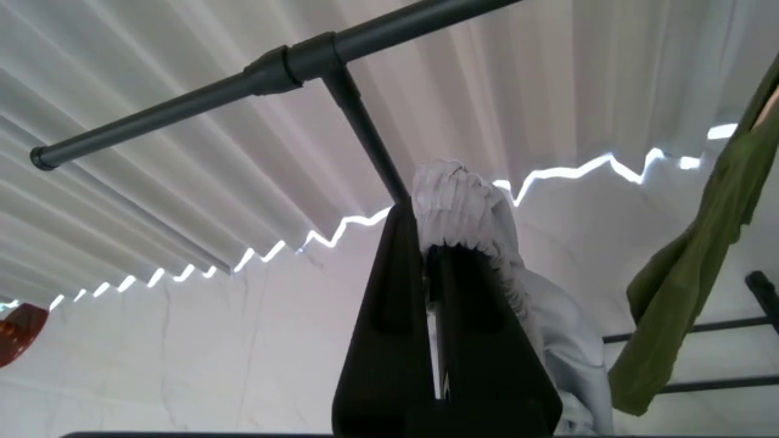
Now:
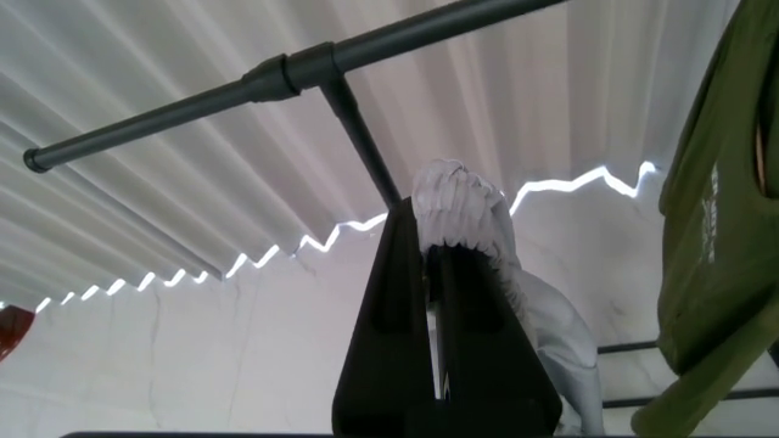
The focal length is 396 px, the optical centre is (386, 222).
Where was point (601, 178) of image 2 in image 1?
[608, 164]
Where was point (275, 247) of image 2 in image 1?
[281, 242]
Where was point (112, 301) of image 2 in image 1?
[123, 297]
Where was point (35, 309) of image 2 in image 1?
[49, 307]
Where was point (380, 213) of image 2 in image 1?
[385, 206]
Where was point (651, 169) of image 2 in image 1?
[660, 156]
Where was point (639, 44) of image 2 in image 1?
[647, 25]
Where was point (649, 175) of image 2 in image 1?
[657, 162]
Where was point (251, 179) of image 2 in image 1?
[255, 173]
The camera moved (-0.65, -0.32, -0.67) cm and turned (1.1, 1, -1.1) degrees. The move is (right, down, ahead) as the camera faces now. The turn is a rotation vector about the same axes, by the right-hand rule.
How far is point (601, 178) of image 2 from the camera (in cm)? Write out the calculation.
In image 1: (608, 164)
Lens distortion: small
Without the rotation = (608, 164) rotated by (-1.1, -1, 1.1) degrees = (599, 176)
Parallax in x = 599 - 601 = -2 px, too small to triangulate
Depth ~ 144.7 cm
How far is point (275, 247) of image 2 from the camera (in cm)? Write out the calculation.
In image 1: (281, 242)
Lens distortion: small
Without the rotation = (281, 242) rotated by (-1.1, -1, 1.1) degrees = (273, 248)
Parallax in x = 273 - 275 = -2 px, too small to triangulate
Depth ~ 172.5 cm
